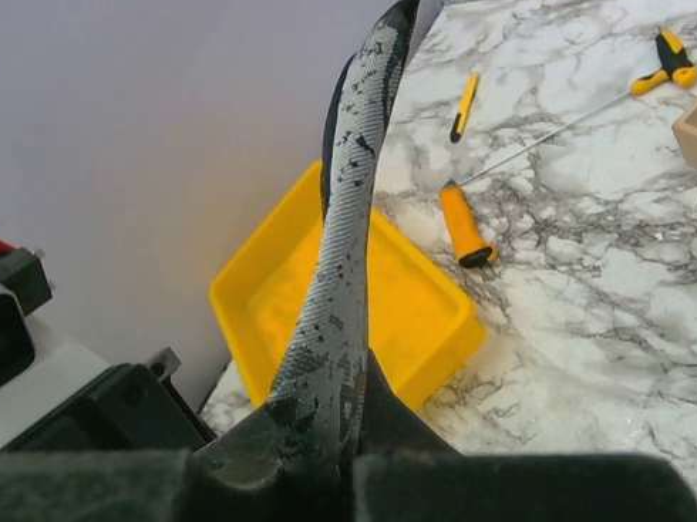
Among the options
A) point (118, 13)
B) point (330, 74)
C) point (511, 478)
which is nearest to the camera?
point (511, 478)

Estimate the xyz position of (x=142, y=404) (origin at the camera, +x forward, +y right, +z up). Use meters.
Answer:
(0.192, -0.071, -0.050)

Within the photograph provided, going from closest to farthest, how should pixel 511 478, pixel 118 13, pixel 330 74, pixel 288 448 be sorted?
pixel 511 478, pixel 288 448, pixel 118 13, pixel 330 74

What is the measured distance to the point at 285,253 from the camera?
800 mm

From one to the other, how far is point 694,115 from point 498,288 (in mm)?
220

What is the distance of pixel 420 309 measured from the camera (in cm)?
59.5

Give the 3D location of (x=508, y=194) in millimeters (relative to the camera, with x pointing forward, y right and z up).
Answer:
(594, 171, 71)

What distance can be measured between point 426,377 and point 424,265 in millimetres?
107

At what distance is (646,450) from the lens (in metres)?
0.390

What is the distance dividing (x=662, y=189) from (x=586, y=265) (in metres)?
0.091

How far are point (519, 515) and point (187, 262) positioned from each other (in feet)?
2.517

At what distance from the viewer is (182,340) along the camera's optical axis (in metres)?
0.784

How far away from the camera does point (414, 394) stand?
516 millimetres

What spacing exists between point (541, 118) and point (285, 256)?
386 mm

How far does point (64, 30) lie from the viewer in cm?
62.4

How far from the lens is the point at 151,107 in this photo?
69.3cm

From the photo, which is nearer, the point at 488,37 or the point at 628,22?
the point at 628,22

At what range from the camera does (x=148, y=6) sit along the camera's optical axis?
0.668 metres

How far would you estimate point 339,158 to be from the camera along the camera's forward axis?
105 mm

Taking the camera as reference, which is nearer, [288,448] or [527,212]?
[288,448]

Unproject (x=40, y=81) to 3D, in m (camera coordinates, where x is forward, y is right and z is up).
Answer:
(0.621, -0.334, 0.194)

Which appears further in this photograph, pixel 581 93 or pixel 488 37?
pixel 488 37

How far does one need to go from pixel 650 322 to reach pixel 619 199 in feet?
0.416
